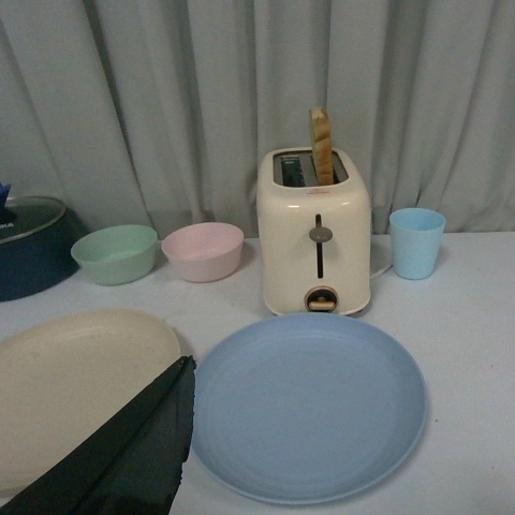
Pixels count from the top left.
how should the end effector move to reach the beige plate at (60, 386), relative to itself Left 27.5cm; down 26.0cm; forward 23.8cm
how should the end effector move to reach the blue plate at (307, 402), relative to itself Left 1.9cm; down 25.6cm; forward 21.5cm
